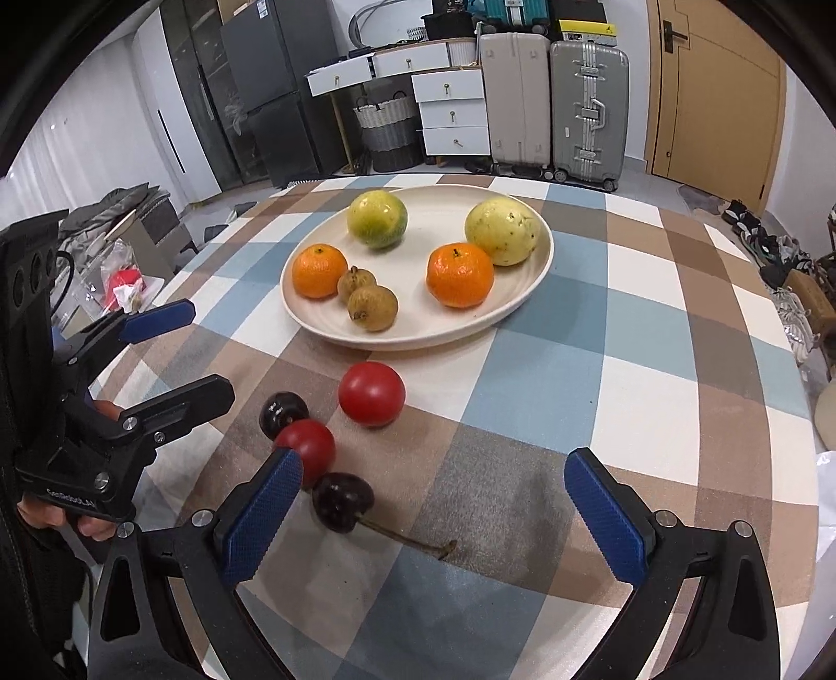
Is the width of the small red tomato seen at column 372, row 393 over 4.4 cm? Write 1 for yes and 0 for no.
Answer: 0
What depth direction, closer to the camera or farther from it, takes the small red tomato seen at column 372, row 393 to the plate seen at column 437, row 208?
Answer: farther
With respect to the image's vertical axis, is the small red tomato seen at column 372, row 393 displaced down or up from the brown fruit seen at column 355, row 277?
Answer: down
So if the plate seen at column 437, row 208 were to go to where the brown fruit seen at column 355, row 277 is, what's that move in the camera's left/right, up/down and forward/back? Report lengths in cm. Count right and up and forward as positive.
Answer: -5.2, -8.8, -8.0
